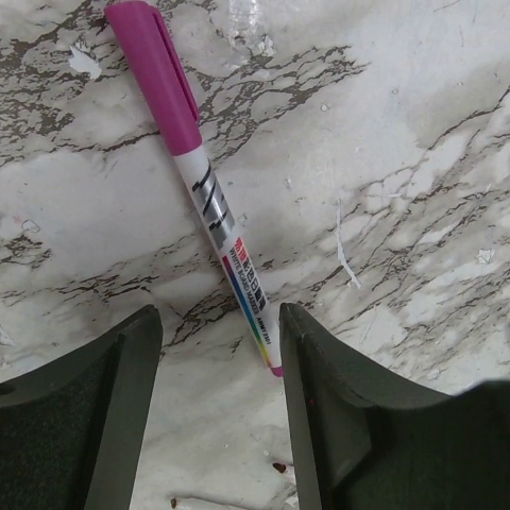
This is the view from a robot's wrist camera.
Looking at the image, does the purple cap seen at (139, 27) sit to the right of the end effector? (yes/no)
Answer:
No.
If the end effector travels 2 centimeters straight along where it's pointed, does it stop short of the purple cap seen at (139, 27)? (yes/no)
Answer:
Yes.
